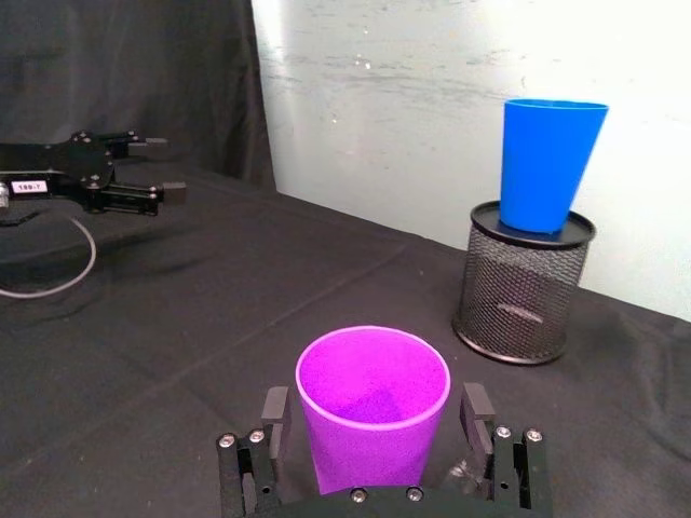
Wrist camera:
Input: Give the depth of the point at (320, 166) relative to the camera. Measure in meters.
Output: Estimated at 1.01 m.
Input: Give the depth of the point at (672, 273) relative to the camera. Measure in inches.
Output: I'd estimate 25 in.
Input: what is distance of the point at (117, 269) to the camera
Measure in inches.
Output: Close to 17 in.
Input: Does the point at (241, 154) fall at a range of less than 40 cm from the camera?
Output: No.
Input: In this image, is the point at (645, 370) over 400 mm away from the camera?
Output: No.
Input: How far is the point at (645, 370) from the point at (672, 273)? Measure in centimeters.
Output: About 41 cm.
